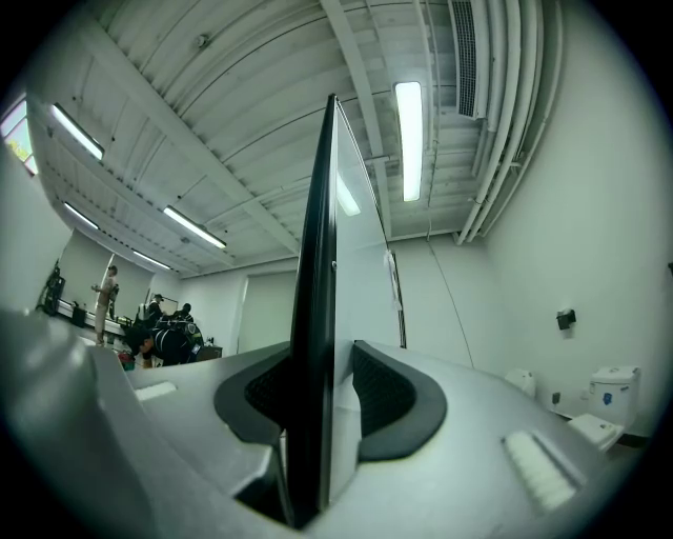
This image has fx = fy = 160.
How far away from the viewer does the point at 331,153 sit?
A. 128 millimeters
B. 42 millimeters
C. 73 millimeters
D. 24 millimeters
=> A
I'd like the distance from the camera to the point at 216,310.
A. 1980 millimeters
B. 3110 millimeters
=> B
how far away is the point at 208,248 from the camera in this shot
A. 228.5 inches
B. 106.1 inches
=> B
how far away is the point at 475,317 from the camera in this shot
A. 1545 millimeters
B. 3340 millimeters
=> A
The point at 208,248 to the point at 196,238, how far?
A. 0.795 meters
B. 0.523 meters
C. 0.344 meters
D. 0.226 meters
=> C
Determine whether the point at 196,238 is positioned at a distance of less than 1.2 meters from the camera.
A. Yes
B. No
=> B
